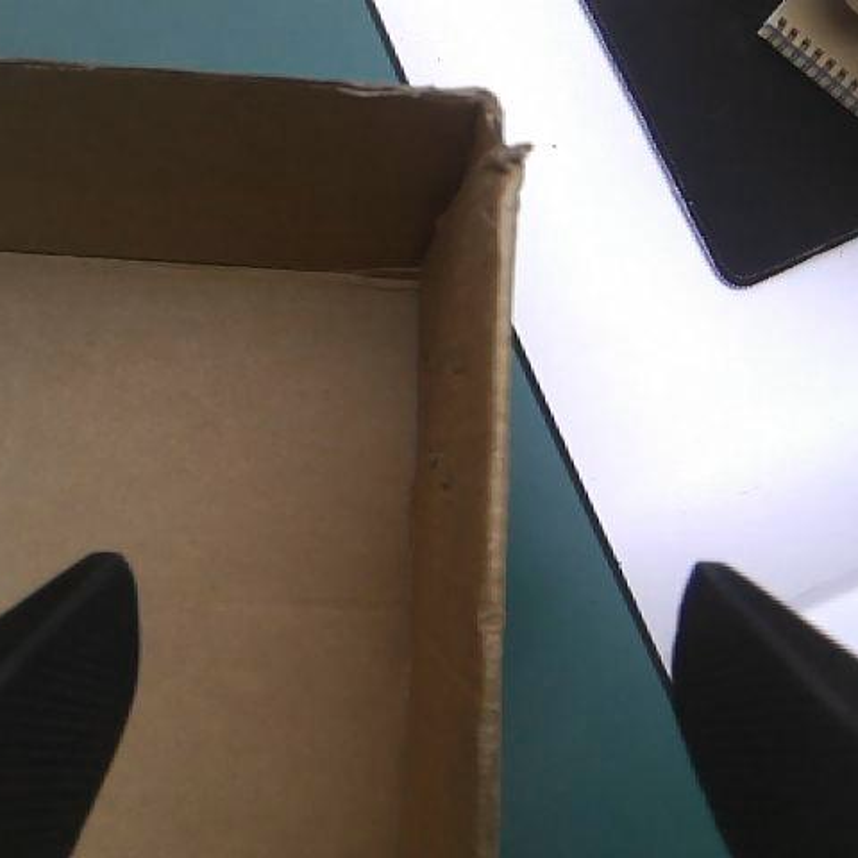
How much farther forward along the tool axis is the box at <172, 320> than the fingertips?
Approximately 0.146 meters.
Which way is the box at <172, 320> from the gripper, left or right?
Left, no doubt.
